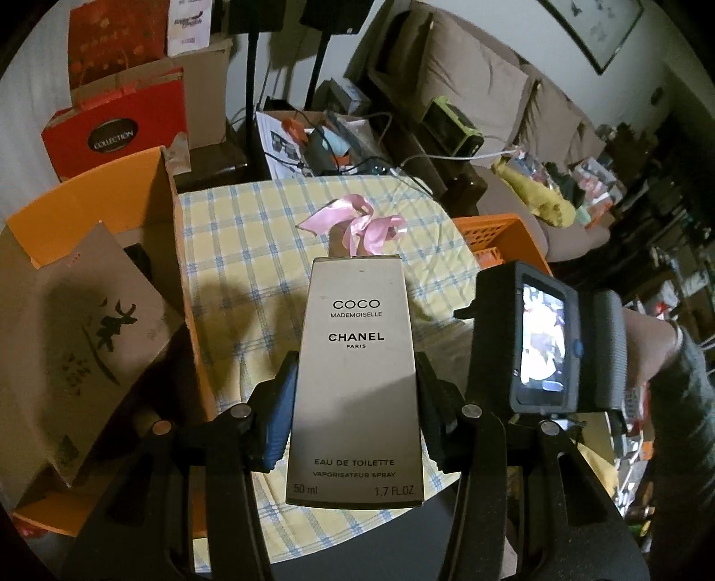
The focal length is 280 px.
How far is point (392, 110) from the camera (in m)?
0.678
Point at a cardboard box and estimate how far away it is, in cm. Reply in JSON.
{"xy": [130, 194], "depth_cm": 19.3}
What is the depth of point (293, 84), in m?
0.809
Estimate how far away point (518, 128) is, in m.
0.964
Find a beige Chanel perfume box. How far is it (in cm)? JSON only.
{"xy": [356, 452], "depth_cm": 8.4}
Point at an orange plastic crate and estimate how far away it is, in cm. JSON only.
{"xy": [505, 233], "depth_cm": 52.2}
